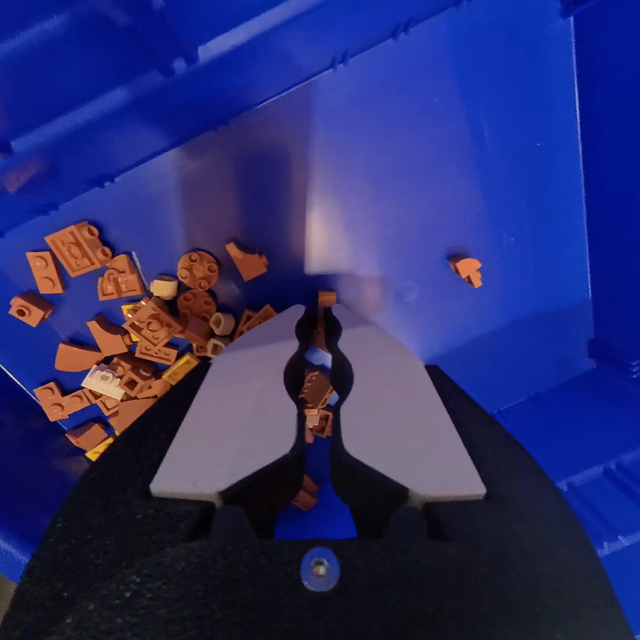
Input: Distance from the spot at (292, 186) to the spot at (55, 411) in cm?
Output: ~14.0 centimetres
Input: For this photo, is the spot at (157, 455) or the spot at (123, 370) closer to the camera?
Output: The spot at (157, 455), I think.
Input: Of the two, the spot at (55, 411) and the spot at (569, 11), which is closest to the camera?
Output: I'd say the spot at (569, 11).
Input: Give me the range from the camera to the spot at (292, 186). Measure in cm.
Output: Looks like 13.5 centimetres.
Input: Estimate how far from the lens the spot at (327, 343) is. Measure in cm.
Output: Roughly 12.9 centimetres from the viewpoint.
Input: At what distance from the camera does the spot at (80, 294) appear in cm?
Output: Maybe 13.8 centimetres.
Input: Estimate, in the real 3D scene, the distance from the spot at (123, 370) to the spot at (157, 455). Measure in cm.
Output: 8.7 centimetres
